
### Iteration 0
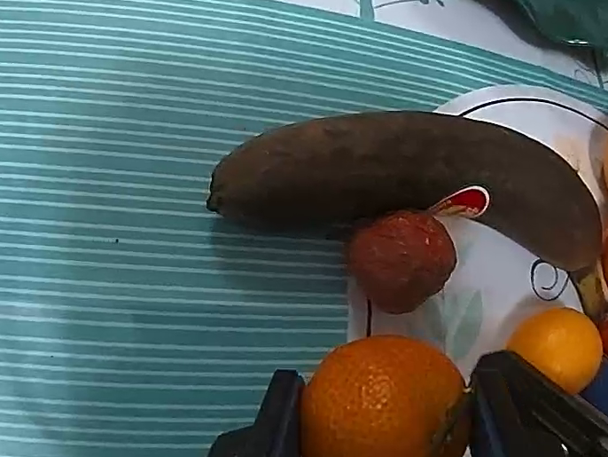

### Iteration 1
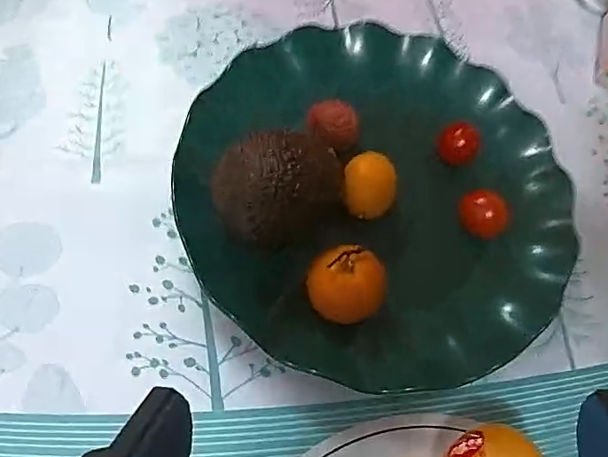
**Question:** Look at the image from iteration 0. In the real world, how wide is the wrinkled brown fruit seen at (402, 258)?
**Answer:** Just about 3.1 cm.

